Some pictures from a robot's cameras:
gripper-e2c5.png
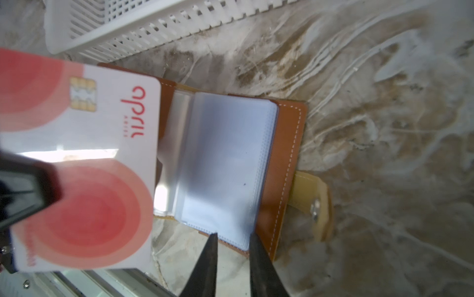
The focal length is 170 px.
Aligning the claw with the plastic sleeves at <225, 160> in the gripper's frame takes zero inches left and one inch up.
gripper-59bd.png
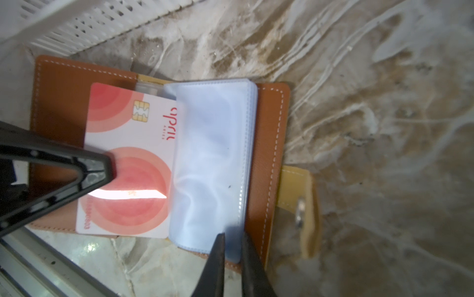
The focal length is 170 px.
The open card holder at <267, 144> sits two inches from the gripper's fingertips.
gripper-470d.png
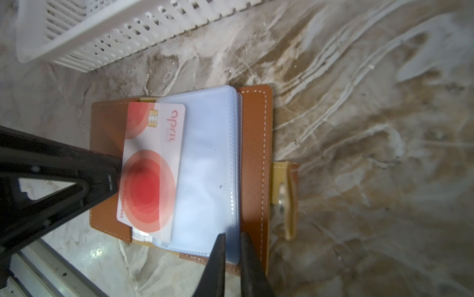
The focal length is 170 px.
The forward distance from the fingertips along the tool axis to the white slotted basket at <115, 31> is three inches.
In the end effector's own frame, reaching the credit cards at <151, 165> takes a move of two inches left, one inch up and one inch forward.
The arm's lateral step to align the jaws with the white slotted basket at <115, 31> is three inches left.
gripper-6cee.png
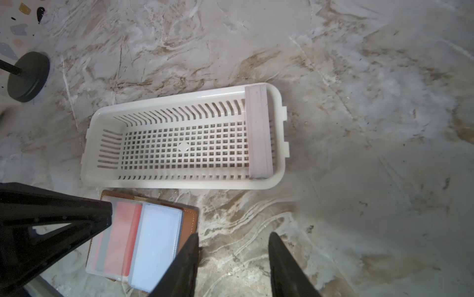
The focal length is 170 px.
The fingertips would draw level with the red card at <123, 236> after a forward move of four inches.
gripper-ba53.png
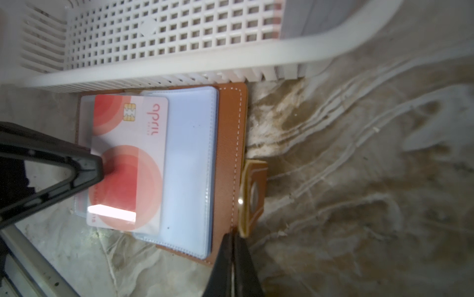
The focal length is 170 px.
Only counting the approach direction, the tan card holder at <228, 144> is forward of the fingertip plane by one inch.
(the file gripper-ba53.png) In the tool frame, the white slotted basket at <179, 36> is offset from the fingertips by one inch left, four inches up and three inches forward.
